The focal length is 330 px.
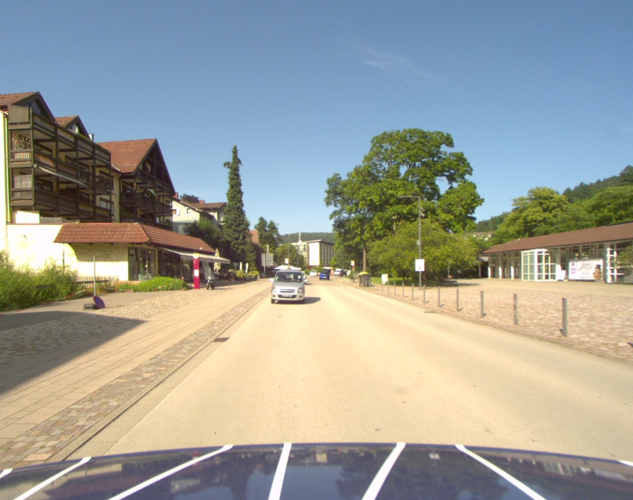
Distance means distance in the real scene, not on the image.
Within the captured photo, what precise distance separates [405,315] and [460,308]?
11.1 ft

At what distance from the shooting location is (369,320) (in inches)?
443

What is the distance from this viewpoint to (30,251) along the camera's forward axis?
22.2 metres

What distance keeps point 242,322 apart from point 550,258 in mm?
33814

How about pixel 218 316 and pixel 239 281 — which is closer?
pixel 218 316

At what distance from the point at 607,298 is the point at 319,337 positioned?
49.9 feet

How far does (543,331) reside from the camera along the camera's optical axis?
926 centimetres

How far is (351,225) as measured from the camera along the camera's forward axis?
59365mm

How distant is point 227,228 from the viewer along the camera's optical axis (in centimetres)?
5443

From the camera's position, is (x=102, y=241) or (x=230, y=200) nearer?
(x=102, y=241)

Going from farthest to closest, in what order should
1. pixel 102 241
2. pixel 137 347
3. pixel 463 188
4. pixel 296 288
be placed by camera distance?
1. pixel 463 188
2. pixel 102 241
3. pixel 296 288
4. pixel 137 347

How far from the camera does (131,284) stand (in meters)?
21.9

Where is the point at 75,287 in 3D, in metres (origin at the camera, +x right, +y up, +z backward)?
(-13.22, -2.05, -17.11)

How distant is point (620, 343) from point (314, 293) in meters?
16.8

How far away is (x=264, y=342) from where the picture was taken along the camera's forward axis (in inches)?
316

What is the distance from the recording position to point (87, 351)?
6.69m

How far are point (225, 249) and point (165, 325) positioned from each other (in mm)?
46429

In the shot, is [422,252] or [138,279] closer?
[138,279]

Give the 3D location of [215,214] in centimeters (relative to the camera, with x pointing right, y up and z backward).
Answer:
(-1816, 621, -5845)

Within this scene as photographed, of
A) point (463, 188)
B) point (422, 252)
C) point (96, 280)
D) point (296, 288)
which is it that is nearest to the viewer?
point (296, 288)

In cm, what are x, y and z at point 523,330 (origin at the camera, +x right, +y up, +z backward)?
(565, -224, -964)

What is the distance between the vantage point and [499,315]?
40.1 feet

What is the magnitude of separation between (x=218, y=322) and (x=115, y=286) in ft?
49.6
